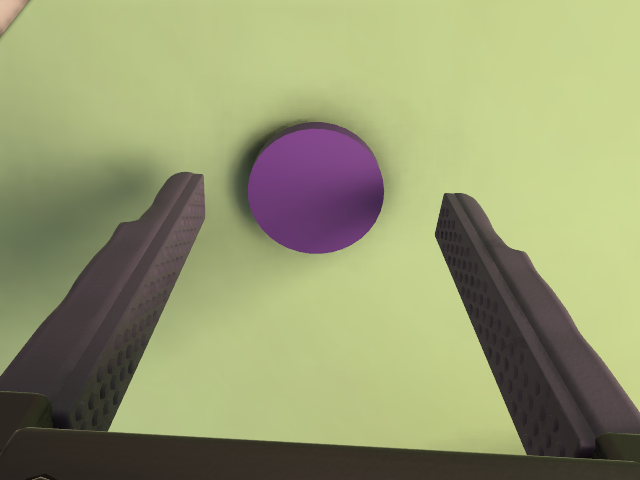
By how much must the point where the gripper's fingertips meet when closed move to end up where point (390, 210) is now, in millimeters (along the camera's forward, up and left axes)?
(45, 1, -30)

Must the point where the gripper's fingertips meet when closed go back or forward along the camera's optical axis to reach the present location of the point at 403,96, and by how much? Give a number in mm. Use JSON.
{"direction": "forward", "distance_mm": 21}

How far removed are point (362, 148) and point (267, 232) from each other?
0.052 m

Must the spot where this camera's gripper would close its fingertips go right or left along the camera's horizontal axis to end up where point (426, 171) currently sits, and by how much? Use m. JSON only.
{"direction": "right", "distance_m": 0.044}

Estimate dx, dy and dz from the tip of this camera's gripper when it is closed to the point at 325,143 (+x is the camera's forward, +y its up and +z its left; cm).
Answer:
(1.5, 2.4, -0.1)

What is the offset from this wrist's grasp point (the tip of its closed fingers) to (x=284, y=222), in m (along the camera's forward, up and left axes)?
(0.031, -0.005, 0.016)

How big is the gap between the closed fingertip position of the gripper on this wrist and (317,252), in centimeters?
4.2

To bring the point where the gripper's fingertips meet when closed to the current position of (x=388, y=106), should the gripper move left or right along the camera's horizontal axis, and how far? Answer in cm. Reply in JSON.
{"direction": "right", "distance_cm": 2.6}

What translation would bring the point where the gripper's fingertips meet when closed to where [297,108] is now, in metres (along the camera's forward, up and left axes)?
(0.024, 0.040, 0.010)

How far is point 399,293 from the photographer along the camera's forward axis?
0.770 feet

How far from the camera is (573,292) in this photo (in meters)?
0.234

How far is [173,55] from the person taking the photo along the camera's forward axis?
0.182m

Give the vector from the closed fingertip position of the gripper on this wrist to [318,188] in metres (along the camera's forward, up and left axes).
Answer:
(0.024, 0.008, 0.002)

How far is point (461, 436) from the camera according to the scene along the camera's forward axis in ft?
0.933

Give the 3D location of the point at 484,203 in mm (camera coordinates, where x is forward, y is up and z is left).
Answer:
(211, 16, -71)

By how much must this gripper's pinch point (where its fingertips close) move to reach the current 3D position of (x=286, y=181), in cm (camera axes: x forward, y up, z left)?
(2.3, 1.1, 1.4)

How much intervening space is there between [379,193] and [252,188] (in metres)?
0.050

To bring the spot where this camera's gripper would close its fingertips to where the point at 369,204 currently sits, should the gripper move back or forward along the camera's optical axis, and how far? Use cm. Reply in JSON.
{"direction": "forward", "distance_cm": 2.7}

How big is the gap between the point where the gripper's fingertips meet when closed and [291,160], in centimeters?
2.9

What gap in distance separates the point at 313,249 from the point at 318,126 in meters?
0.052
